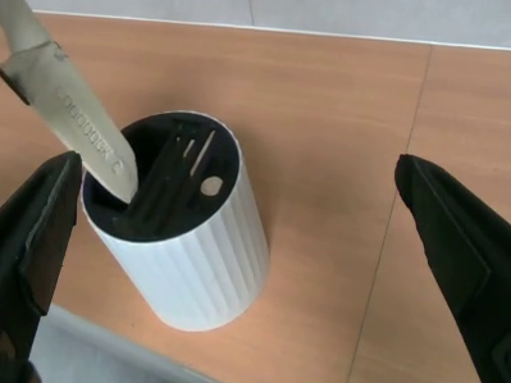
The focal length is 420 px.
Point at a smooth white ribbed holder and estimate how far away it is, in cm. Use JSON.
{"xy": [185, 240], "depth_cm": 34.5}
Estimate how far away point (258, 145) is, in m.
0.655
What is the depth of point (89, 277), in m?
0.566
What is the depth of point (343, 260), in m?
0.503
